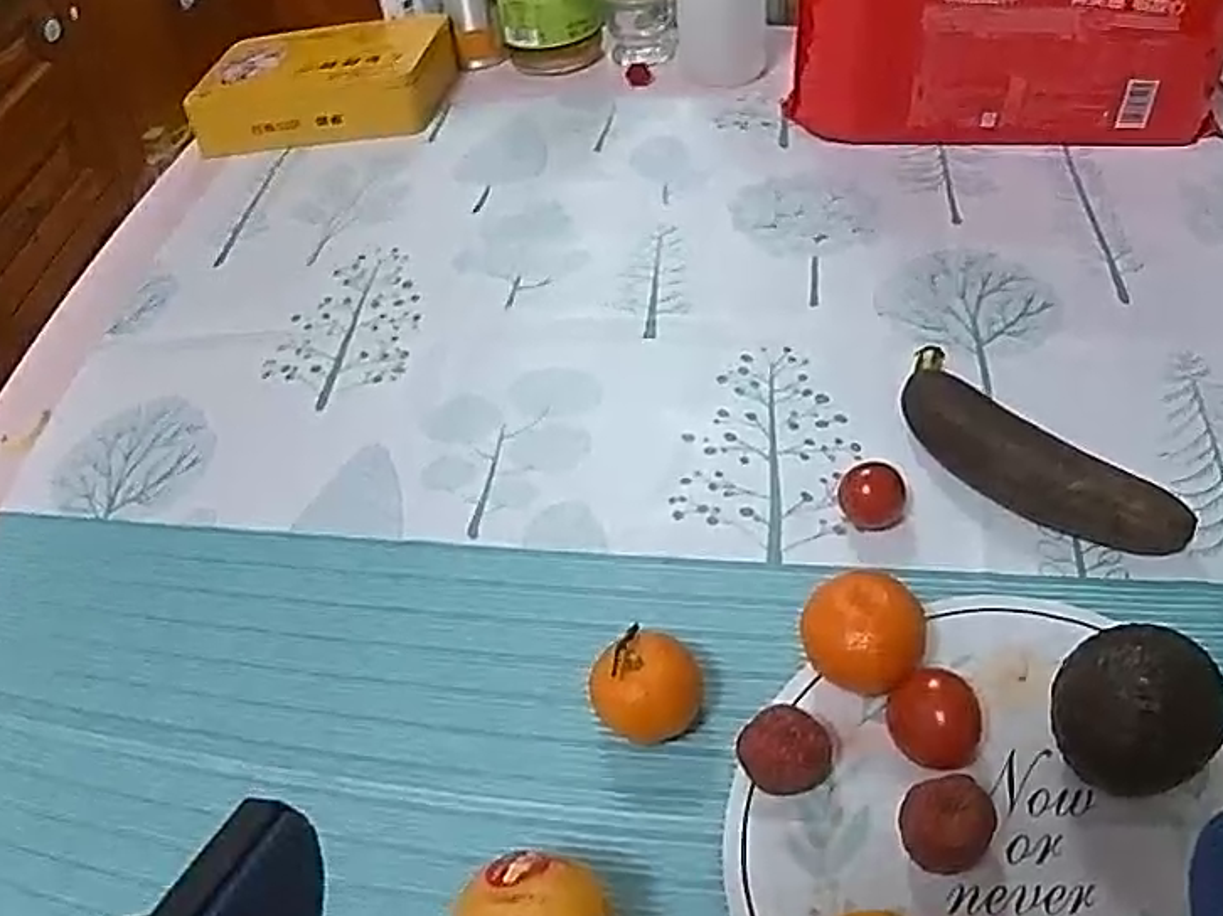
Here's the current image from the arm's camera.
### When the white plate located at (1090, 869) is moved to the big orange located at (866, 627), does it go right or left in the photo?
left

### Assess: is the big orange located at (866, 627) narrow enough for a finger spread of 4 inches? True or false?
true

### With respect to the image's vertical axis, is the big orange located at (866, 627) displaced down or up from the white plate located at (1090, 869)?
up

